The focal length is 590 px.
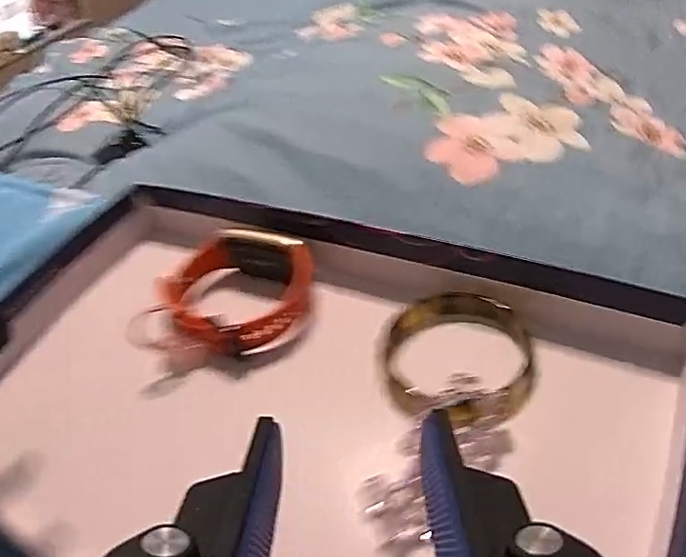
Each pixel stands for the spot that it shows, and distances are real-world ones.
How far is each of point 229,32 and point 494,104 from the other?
0.66 metres

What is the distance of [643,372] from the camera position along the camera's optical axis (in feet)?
0.70

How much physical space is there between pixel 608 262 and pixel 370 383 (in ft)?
0.74

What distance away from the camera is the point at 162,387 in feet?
0.79

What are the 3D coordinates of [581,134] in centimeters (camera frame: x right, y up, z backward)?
(21.1, 12.8, -47.8)

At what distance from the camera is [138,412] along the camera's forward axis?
0.23 metres

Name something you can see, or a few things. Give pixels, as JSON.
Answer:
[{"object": "bead bracelet", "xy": [401, 508]}]

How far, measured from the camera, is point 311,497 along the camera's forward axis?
194mm

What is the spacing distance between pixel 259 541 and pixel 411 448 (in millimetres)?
122

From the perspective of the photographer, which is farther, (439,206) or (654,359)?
(439,206)

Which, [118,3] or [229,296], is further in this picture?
[118,3]

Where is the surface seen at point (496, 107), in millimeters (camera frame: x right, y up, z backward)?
(139, 156, -502)

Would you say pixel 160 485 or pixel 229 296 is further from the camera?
pixel 229 296

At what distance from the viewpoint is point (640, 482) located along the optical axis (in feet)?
0.58

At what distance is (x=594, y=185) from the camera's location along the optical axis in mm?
425

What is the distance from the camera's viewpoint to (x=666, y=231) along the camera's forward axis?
37.7 centimetres

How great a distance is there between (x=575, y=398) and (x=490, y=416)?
0.04m

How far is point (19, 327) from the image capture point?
0.27 metres
